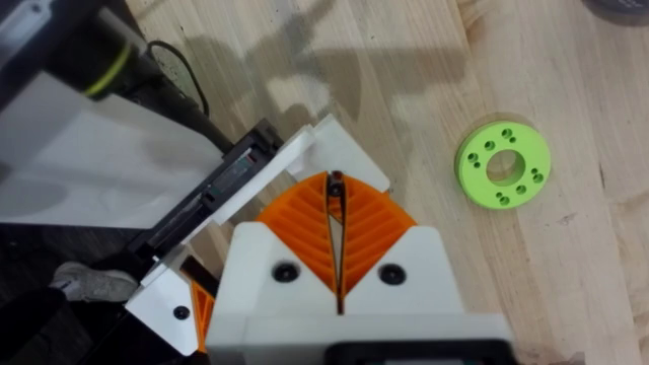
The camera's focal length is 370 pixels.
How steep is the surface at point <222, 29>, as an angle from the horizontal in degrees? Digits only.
0
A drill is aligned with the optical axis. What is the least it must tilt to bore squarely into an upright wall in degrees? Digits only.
72
